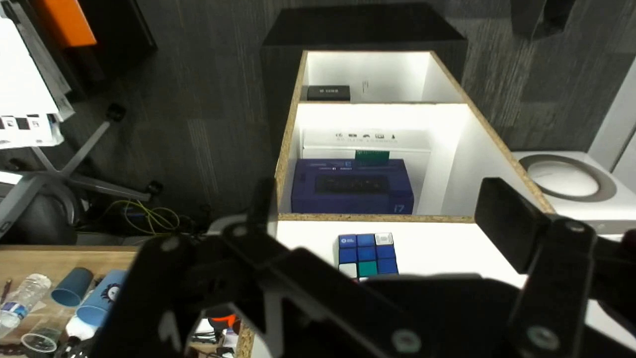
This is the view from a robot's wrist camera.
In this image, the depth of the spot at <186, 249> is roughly 10.1 cm.
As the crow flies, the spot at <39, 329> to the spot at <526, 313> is 127.9 cm.
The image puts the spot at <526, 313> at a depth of 7.2 cm.
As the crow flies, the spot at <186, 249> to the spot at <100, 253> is 95.7 cm.
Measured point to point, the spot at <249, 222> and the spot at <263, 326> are 3.2 cm apart.
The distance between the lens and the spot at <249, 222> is 11.7 cm.
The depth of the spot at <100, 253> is 89.9 cm.
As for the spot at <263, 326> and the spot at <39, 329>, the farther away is the spot at <39, 329>.
